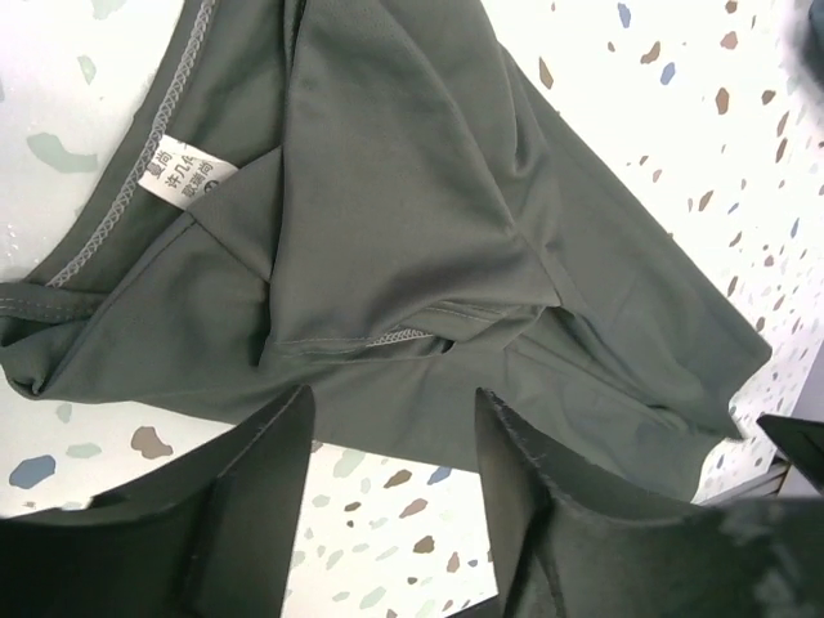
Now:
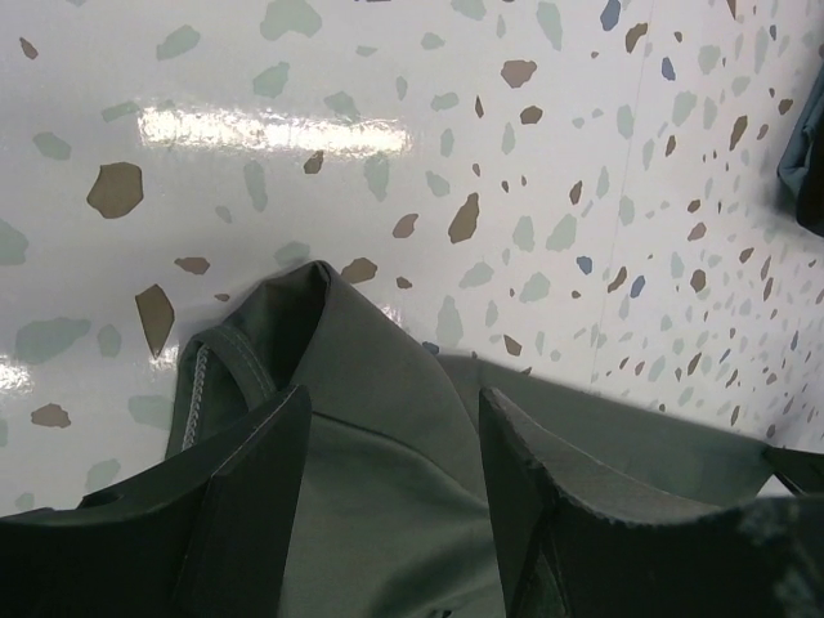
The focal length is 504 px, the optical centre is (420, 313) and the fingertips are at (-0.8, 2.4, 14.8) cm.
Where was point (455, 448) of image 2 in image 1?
[487, 106]
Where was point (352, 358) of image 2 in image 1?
out of view
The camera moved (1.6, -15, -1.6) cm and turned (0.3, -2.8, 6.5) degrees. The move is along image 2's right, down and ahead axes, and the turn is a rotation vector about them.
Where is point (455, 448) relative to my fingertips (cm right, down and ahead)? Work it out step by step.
In image 1: (487, 106)
Lens distortion: small
Without the rotation = (487, 106) rotated by (-0.3, 2.8, -6.5) degrees = (488, 100)
Disparity in y = 100 − 448 = -348 px
Pixels from centre = 100 − 313 = -213 px
Depth = (focal length × move down − pixels from centre × move ahead) / disparity = (504 × (-15) − (-213) × (-1.6)) / (-348) = (-7560 − 340.8) / (-348) = -7900.8 / (-348) = 22.7 cm
Right of the camera = (x − centre x) × depth / focal length = (455 − 420) × 22.7 / 504 = 1.6 cm
Down from the camera = (y − centre y) × depth / focal length = (448 − 313) × 22.7 / 504 = 6.1 cm
Offset = (right, down, depth) − fingertips = (1.6, 6.1, 22.7) − (-0.8, 2.4, 14.8) = (2.4, 3.7, 7.9) cm
Would the fingertips close on that exact spot? no
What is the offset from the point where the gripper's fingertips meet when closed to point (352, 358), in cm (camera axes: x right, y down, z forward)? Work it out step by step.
In image 1: out of view, so can't triangulate
Depth ≈ 19.0 cm
Right of the camera = (x − centre x) × depth / focal length = (352 − 420) × 19.0 / 504 = -2.6 cm
Down from the camera = (y − centre y) × depth / focal length = (358 − 313) × 19.0 / 504 = 1.7 cm
Offset = (right, down, depth) − fingertips = (-2.6, 1.7, 19.0) − (-0.8, 2.4, 14.8) = (-1.8, -0.7, 4.2) cm
Would the fingertips close on that exact spot? no
